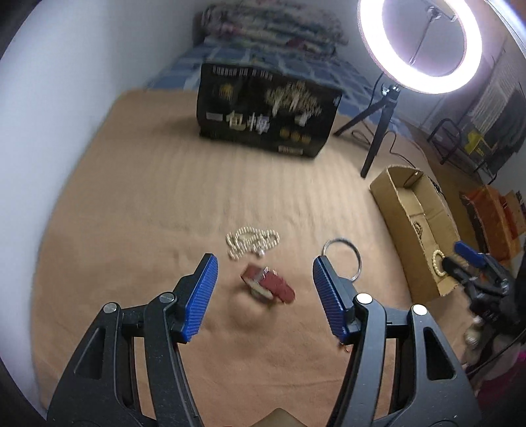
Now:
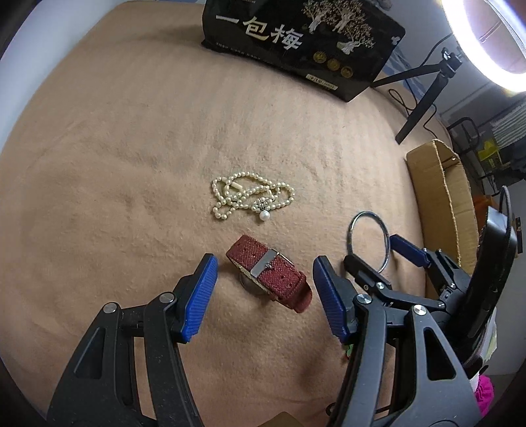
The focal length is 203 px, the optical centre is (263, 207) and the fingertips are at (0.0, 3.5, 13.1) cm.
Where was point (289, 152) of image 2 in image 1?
[272, 210]
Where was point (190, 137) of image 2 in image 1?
[208, 210]
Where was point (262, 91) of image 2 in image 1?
[249, 168]
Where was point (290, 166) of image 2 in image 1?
[274, 219]
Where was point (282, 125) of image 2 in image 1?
[265, 192]
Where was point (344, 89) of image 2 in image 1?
[309, 148]
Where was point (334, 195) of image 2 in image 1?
[308, 232]
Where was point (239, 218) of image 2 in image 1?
[246, 257]
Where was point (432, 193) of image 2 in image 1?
[393, 210]
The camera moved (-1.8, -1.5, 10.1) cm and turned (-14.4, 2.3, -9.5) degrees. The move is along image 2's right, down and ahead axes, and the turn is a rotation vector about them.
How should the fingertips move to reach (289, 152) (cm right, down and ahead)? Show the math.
Same point in image 1: (272, 210)
Lens distortion: small
With the camera's turn undone = (272, 210) rotated by (14.4, -2.3, 9.5) degrees = (268, 159)
Disparity in x = 268 - 289 = -21 px
Pixels from centre = 268 - 263 = 5 px
Depth = (focal length * move right - pixels from centre * move ahead) / disparity = (203 * (-1.8) - 5 * 10.1) / (-21) = (-365.4 - 50.5) / (-21) = -415.9 / (-21) = 19.8 cm
Right of the camera = (x - centre x) * depth / focal length = (289 - 263) * 19.8 / 203 = 2.5 cm
Down from the camera = (y - centre y) * depth / focal length = (152 - 207) * 19.8 / 203 = -5.4 cm
From the fingertips = (right, down, depth) - fingertips = (2.5, -5.4, 19.8) - (0.0, 3.5, 13.1) = (2.5, -8.9, 6.7) cm
Between the fingers? no
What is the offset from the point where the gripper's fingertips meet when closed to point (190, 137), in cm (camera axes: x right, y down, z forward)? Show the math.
Same point in image 1: (208, 210)
Lens distortion: too large to triangulate
Depth by eye ~ 16.6 cm
Right of the camera ~ -6.5 cm
Down from the camera ~ -6.3 cm
From the fingertips = (right, down, depth) - fingertips = (-6.5, -6.3, 16.6) - (0.0, 3.5, 13.1) = (-6.5, -9.8, 3.5) cm
Between the fingers? no
